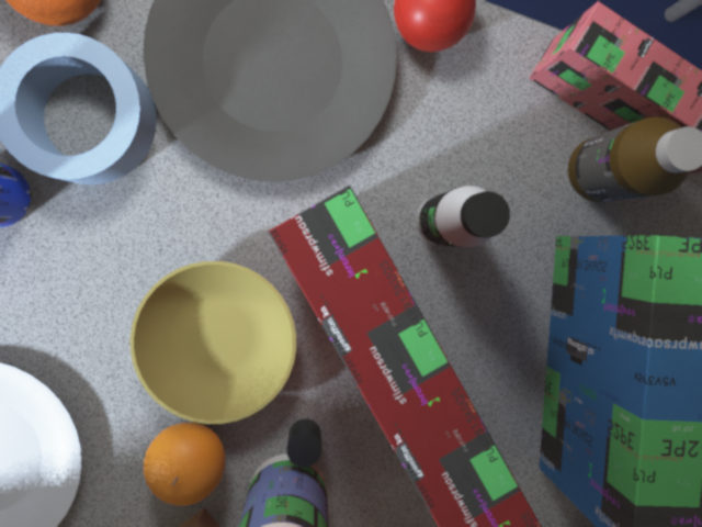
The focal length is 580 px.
**Question:** Need depth of the bottle at (x=463, y=217) from the camera. In cm, please. Number only.
**Answer:** 37.9

**Question:** Need depth of the cylinder at (x=304, y=443) from the camera. In cm, please. Number only.
**Answer:** 47.9

**Question:** Need depth of the surface at (x=652, y=243) from the camera. In cm, please. Number only.
**Answer:** 37.3

**Question:** Need depth of the bowl at (x=213, y=342) from the camera. In cm, please. Number only.
**Answer:** 50.3

**Question:** Need depth of the box at (x=399, y=366) from the camera. In cm, please. Number only.
**Answer:** 31.8

**Question:** Need depth of the surface at (x=36, y=91) from the camera. In cm, please. Number only.
**Answer:** 46.8

